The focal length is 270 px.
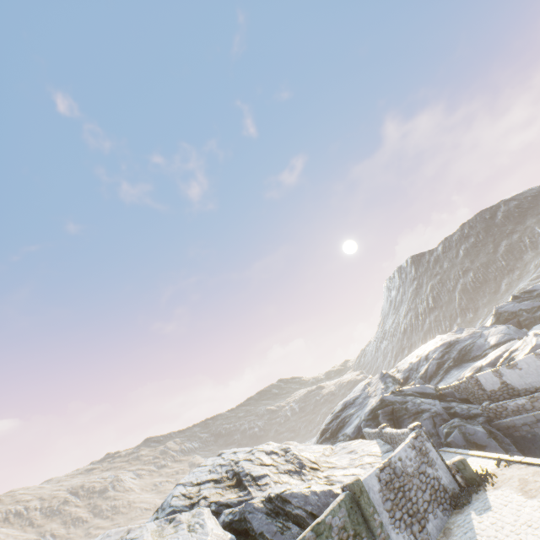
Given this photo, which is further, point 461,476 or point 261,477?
point 261,477

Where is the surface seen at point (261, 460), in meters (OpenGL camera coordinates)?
(-0.56, -13.36, -18.95)

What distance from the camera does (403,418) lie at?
22.7 m

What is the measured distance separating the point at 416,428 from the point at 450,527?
13.0ft

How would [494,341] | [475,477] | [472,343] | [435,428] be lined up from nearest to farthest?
[475,477] → [435,428] → [494,341] → [472,343]

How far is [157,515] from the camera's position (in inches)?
640

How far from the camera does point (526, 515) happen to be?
957 cm

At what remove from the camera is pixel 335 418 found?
3241 centimetres

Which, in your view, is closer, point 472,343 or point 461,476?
point 461,476

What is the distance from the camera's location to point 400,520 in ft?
34.9

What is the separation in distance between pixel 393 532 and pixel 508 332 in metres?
29.6

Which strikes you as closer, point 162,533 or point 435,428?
point 162,533

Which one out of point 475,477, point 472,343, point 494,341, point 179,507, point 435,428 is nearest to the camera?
point 475,477

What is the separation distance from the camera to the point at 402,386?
32156mm

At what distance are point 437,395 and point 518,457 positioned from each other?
34.8 ft

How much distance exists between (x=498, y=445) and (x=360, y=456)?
9.28m

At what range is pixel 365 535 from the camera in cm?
970

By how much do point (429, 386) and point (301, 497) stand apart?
60.1ft

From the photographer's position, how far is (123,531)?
11680 mm

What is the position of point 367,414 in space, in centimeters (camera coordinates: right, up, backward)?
(920, -1367, -2550)

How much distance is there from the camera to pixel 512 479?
39.4 ft

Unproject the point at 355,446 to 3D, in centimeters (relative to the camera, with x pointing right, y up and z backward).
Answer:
(673, -1389, -2122)

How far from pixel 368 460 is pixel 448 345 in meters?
22.6
